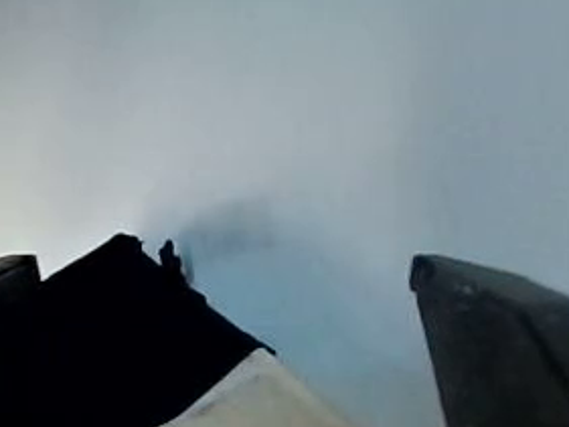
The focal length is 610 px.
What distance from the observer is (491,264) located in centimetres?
11.2

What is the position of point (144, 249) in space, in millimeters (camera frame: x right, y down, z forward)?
(-28, 7, 121)

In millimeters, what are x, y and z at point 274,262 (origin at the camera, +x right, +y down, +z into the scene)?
(-2, 9, 118)

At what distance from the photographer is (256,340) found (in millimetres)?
107

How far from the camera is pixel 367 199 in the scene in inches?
4.80

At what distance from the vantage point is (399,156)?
0.410ft

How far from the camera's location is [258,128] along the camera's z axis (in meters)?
0.13

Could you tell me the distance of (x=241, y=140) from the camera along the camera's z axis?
0.428ft

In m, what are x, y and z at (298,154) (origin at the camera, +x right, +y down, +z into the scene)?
(0.003, -0.012, 0.128)

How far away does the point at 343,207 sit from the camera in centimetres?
12.2

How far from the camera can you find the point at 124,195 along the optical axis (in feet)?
0.42

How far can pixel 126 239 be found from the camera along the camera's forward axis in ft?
0.40
